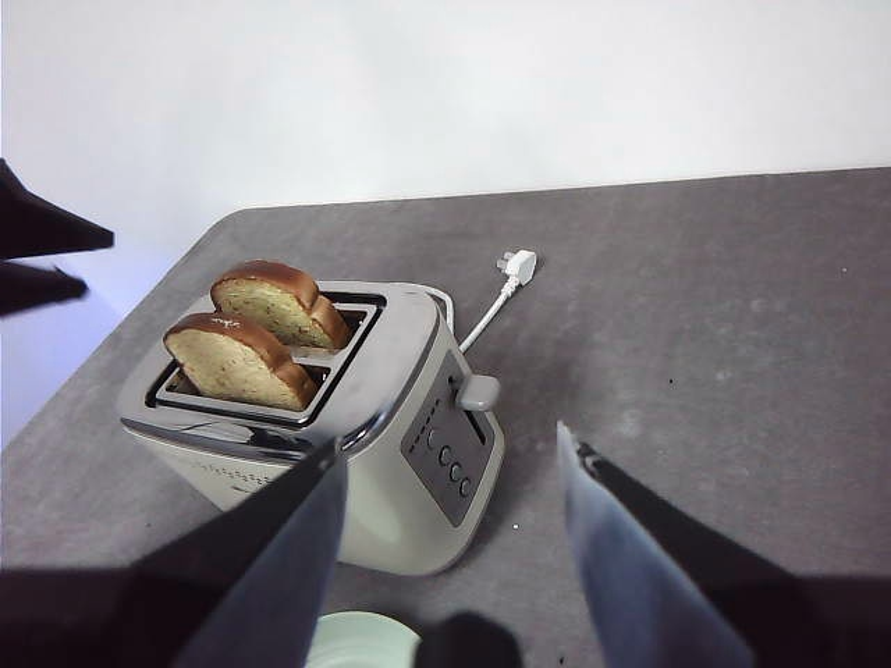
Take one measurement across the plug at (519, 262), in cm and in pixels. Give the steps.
Actual size ≈ 3.9 cm
Edges: (504, 253), (533, 272)
Apparent size = √((533 - 504)² + (272 - 253)²) = 35 px
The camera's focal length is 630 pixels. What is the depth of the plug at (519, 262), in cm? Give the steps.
Depth = focal length · actual size / apparent size = 630 · 3.9 / 35 = 70.2 cm
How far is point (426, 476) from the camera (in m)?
0.422
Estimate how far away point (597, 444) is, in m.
0.522
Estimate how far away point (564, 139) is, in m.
0.757
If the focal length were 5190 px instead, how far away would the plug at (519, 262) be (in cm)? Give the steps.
Depth = focal length · actual size / apparent size = 5190 · 3.9 / 35 = 578.3 cm
